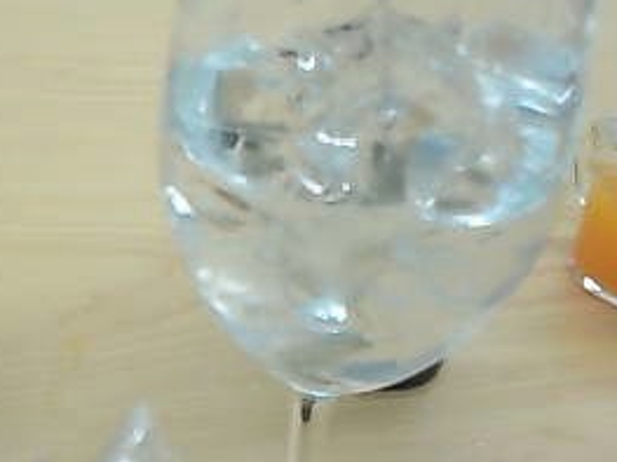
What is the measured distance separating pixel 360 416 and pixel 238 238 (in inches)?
7.45

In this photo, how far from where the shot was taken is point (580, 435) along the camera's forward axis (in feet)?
1.23

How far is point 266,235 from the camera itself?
18.1cm

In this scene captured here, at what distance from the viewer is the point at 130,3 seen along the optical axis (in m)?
0.66

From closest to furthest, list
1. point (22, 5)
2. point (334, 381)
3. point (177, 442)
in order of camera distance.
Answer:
point (334, 381) < point (177, 442) < point (22, 5)

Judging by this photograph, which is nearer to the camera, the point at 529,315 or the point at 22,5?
the point at 529,315

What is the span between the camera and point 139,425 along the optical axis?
1.126 feet

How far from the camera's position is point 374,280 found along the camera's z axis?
0.18 metres

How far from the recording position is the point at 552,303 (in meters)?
0.43

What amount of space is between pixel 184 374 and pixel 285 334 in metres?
0.18

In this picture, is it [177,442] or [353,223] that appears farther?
[177,442]

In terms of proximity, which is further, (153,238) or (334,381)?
(153,238)

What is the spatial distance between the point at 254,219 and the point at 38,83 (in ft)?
1.30

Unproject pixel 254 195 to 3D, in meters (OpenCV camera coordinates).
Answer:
(-0.009, -0.006, 0.179)

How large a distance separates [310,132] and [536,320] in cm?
26.7

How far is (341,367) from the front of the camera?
0.20 m

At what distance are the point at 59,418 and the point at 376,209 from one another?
0.20m

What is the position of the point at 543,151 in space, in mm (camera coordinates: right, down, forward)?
(39, -14, 184)

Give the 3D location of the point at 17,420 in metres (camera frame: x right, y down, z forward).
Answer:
(-0.092, 0.060, 0.336)

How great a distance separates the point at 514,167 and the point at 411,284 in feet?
0.09

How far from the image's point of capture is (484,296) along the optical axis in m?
0.20

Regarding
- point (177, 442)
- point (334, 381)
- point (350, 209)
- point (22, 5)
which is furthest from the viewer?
point (22, 5)

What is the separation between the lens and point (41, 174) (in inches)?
18.34
